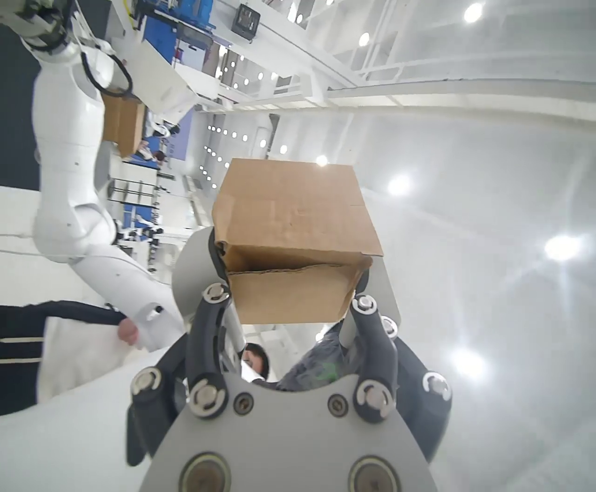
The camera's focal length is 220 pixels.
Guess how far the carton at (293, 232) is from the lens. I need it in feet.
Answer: Approx. 0.3 ft.
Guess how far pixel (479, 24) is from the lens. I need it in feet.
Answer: Approx. 13.7 ft.
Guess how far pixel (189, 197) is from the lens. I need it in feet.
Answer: Approx. 26.7 ft.
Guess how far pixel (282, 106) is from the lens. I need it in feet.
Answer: Approx. 25.4 ft.
